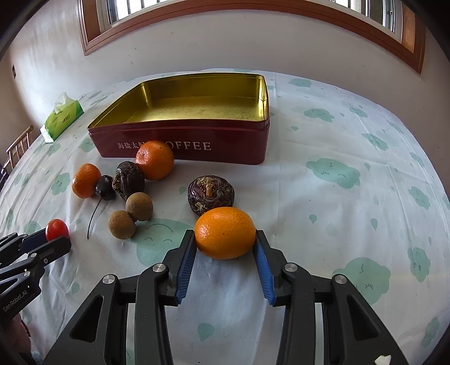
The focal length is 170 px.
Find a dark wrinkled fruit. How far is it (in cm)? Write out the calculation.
Location: (210, 191)
Edges: (187, 200), (232, 186)
Span in the image = sqrt((232 - 187)^2 + (200 - 186)^2) = 47 px
True span: about 3.7 cm
Depth = focal length * true span / span in the image = 170 * 3.7 / 47 = 13.4 cm
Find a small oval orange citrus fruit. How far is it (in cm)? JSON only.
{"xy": [85, 180], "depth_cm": 14.2}
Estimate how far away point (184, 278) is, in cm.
7.9
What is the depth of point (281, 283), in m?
0.07
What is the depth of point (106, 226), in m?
0.14
